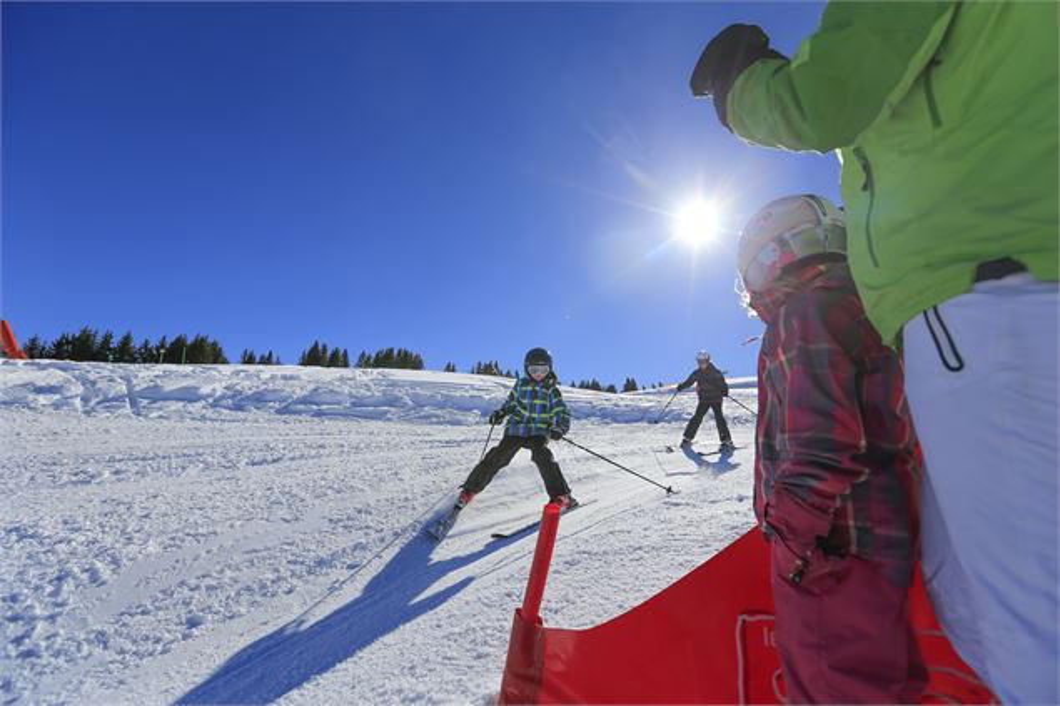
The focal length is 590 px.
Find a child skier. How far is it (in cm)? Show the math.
Pixel: (524, 433)
Endpoints: (439, 538), (551, 356)
Size in the image = √((551 − 439)² + (538 − 356)²) = 214 px
Physical size ≈ 126.9 cm
Distance from the camera = focal length × physical size ÷ size in the image = 590 × 126.9 ÷ 214 = 349.9 cm
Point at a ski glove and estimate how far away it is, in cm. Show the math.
Pixel: (728, 64)
Endpoints: (701, 97), (757, 25)
Size in the image = √((757 − 701)² + (97 − 25)²) = 91 px
Physical size ≈ 18.2 cm
Distance from the camera = focal length × physical size ÷ size in the image = 590 × 18.2 ÷ 91 = 118.0 cm
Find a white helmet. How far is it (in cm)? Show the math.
Pixel: (788, 237)
Endpoints: (738, 267), (838, 209)
Size in the image = √((838 − 738)² + (267 − 209)²) = 116 px
Physical size ≈ 27.5 cm
Distance from the camera = focal length × physical size ÷ size in the image = 590 × 27.5 ÷ 116 = 139.9 cm
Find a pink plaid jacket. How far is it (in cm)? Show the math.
Pixel: (832, 429)
Endpoints: (808, 266), (852, 553)
Size in the image = √((852 − 808)² + (553 − 266)²) = 290 px
Physical size ≈ 57.3 cm
Distance from the camera = focal length × physical size ÷ size in the image = 590 × 57.3 ÷ 290 = 116.6 cm
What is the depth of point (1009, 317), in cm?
88.3
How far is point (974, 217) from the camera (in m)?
0.910
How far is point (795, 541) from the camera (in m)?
1.148
